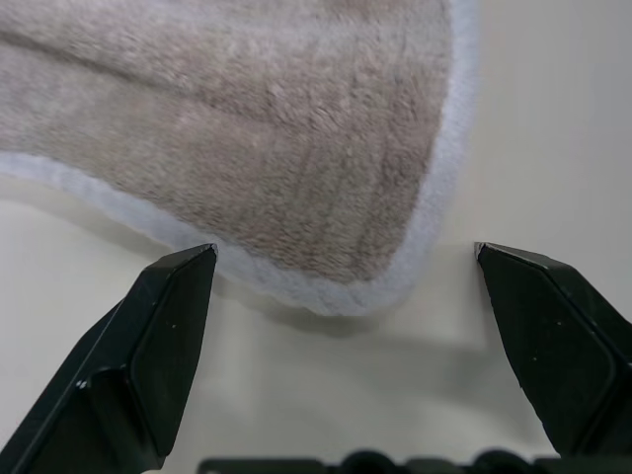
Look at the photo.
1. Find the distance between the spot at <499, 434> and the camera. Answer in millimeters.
approximately 90 mm
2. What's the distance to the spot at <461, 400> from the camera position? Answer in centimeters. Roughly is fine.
approximately 9 cm
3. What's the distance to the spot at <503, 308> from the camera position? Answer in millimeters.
approximately 90 mm
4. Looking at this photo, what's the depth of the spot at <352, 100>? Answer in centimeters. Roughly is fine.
approximately 10 cm
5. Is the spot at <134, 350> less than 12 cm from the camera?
yes
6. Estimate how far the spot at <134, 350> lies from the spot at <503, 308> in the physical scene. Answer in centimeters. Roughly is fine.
approximately 8 cm
